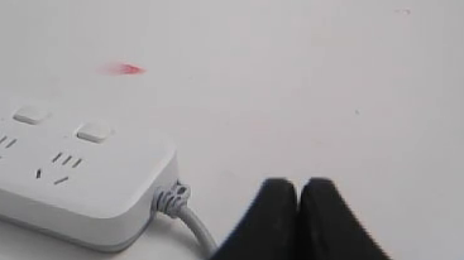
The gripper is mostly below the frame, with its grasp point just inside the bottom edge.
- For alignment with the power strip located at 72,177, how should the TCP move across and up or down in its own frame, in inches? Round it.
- The gripper should go 4 inches to the left and 4 inches down.
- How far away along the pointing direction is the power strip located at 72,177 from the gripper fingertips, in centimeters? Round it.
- 19 centimeters or so.
